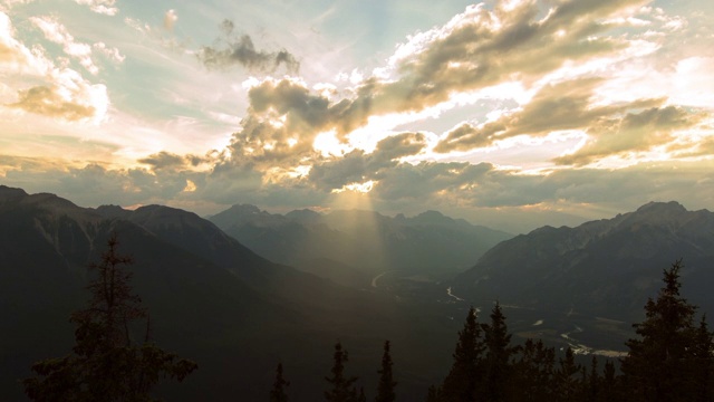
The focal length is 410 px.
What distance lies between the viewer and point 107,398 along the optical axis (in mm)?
16859

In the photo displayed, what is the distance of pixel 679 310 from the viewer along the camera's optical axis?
27.4 meters

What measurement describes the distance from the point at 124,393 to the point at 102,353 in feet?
6.72

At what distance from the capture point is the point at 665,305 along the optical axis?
2814 centimetres

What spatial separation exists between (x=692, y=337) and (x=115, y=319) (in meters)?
34.5

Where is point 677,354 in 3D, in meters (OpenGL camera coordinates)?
(21.57, -10.32, -27.28)

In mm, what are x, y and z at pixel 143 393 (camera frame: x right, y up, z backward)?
(-9151, -8243, -17375)

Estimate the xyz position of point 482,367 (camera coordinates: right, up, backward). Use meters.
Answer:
(12.72, -16.91, -41.12)

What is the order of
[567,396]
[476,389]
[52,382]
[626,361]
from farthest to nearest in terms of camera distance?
[567,396]
[476,389]
[626,361]
[52,382]

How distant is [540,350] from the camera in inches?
2160

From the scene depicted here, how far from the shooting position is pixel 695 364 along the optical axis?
28234 millimetres

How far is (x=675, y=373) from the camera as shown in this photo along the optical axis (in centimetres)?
2717

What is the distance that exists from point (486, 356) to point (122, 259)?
36062 millimetres

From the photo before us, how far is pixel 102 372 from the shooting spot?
17438mm

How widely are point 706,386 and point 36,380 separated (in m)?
43.0

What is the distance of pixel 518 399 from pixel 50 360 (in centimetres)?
4305

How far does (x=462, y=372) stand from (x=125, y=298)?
34.1 m

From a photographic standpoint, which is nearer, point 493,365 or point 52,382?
point 52,382

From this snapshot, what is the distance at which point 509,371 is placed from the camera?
38.5 meters

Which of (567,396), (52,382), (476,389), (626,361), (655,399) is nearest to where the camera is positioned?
(52,382)

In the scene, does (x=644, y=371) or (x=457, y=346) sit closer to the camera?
(x=644, y=371)

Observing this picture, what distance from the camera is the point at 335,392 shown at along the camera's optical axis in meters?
51.8

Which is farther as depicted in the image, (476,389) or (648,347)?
(476,389)
